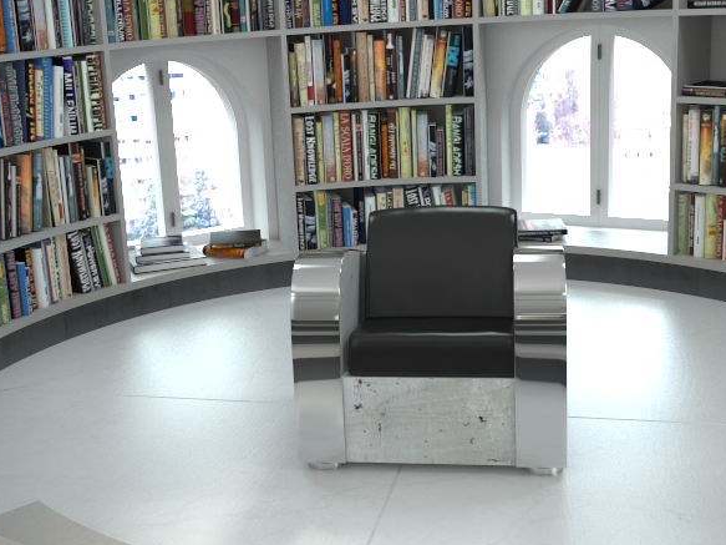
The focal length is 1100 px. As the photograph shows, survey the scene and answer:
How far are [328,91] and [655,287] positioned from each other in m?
1.82

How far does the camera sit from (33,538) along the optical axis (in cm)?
274

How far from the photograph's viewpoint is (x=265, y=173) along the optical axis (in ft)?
19.0

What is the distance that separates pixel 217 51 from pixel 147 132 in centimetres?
1830

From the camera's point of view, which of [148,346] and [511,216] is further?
[148,346]

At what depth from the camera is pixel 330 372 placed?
338 centimetres

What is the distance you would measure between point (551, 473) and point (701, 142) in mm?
2184

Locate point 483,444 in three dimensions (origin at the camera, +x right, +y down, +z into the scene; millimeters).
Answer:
(363, 519, 3384)

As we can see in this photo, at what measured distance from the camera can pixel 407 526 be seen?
10.2ft

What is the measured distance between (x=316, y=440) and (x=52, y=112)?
7.03ft

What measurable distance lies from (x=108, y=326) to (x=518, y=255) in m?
2.39

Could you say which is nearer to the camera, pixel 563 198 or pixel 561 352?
pixel 561 352

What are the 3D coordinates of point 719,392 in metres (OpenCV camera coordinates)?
(1.25, 0.42, 4.01)

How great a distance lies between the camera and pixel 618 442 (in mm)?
3624

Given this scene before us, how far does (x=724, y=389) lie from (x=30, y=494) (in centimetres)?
242

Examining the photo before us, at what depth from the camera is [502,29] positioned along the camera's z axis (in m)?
5.66

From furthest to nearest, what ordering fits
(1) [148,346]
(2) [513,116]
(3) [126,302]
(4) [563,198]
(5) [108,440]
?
(4) [563,198], (2) [513,116], (3) [126,302], (1) [148,346], (5) [108,440]

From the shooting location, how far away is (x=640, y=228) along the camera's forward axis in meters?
5.75

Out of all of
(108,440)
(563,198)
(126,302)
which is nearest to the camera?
(108,440)

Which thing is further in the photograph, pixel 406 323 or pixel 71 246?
pixel 71 246

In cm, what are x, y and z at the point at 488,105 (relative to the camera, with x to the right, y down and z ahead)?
(65, -87, 577)

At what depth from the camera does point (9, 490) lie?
11.2ft

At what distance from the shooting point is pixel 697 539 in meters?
3.00
